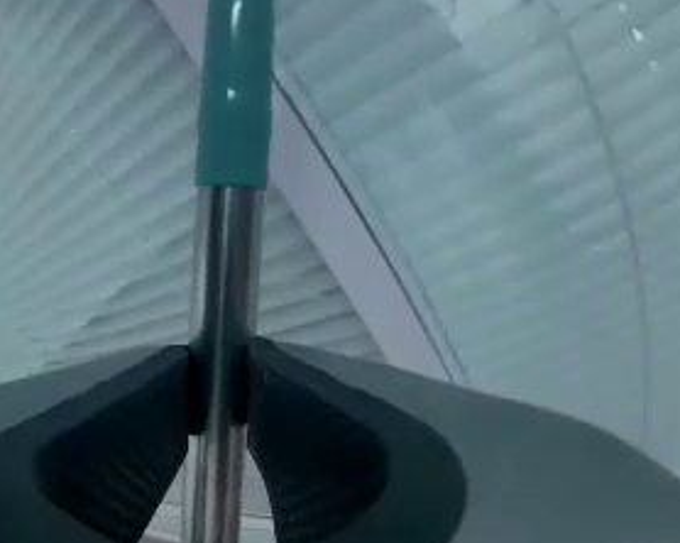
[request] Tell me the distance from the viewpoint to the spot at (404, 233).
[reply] 0.246 m
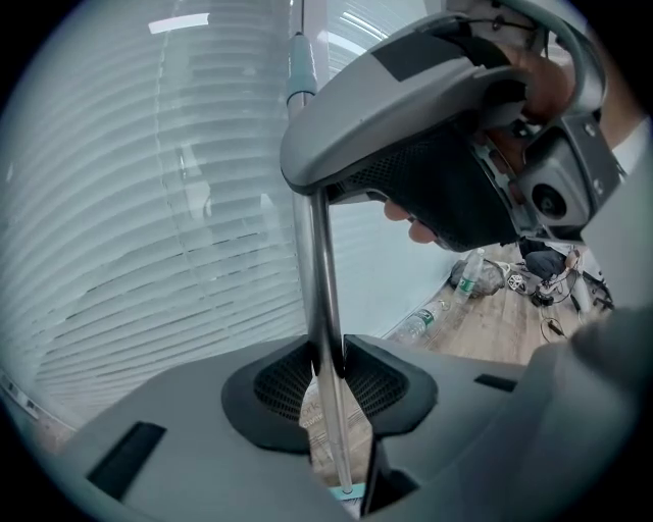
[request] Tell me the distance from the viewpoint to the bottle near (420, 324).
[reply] 0.572 m
